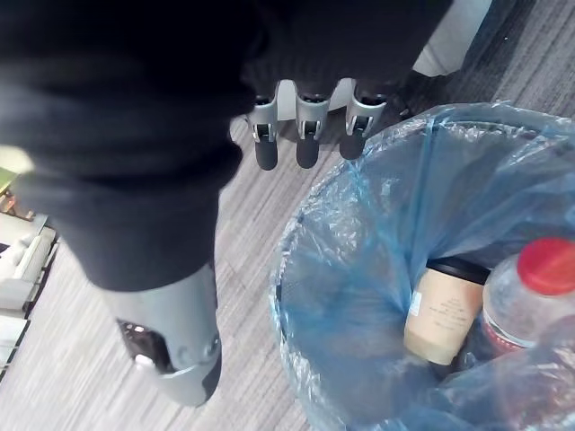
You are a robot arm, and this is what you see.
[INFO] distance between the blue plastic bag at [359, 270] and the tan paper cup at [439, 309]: 10.1 cm
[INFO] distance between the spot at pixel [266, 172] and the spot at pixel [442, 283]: 64.4 cm
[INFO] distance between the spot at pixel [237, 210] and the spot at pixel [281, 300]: 67.6 cm
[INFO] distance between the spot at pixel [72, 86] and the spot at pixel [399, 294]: 33.7 cm
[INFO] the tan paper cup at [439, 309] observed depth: 29.5 cm
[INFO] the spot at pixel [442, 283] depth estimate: 29.6 cm
